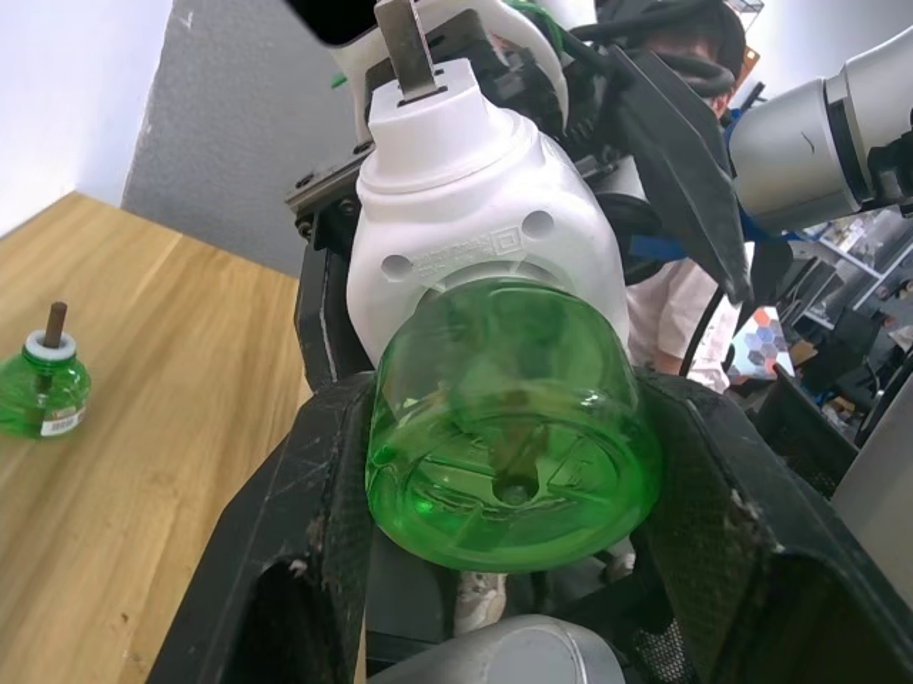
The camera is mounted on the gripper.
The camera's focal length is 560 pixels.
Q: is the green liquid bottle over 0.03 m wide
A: Yes.
